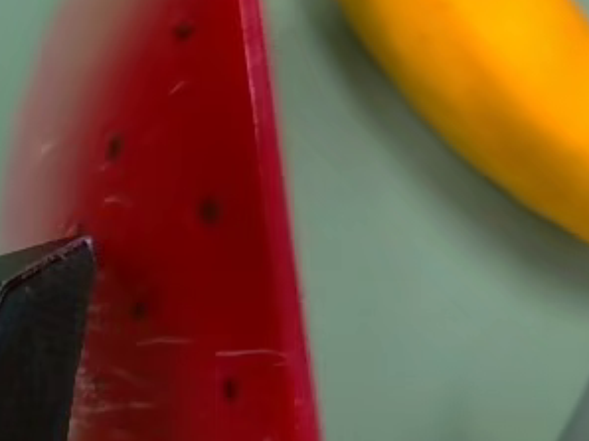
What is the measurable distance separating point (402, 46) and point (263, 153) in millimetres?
78

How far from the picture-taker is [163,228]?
10.0cm

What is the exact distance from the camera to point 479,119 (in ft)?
0.52

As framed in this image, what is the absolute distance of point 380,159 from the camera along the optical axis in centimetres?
17.9

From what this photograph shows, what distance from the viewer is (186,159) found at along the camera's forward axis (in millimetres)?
96

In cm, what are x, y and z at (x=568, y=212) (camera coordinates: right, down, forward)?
(6.2, -0.2, 17.8)

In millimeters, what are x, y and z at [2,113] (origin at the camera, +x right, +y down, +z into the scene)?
(-52, -19, 139)

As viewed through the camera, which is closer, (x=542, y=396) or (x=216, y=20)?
(x=216, y=20)

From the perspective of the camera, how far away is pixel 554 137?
16.4cm

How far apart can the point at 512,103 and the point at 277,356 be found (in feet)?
0.30

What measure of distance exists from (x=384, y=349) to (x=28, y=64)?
0.10 meters

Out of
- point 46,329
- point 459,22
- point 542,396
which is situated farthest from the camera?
point 542,396

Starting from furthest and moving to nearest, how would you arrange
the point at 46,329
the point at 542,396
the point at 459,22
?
the point at 542,396 > the point at 459,22 > the point at 46,329

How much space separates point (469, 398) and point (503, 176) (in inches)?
2.08

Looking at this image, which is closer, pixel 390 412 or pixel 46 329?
pixel 46 329

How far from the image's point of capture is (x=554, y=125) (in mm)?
163

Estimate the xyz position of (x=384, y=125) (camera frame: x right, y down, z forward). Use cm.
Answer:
(2.1, -2.2, 18.1)

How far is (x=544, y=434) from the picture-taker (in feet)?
0.63

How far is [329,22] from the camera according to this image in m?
0.18

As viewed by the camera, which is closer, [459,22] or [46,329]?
[46,329]

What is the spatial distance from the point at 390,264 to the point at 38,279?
10.7 cm

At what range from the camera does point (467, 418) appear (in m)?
0.18

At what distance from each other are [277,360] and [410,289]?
0.307 feet
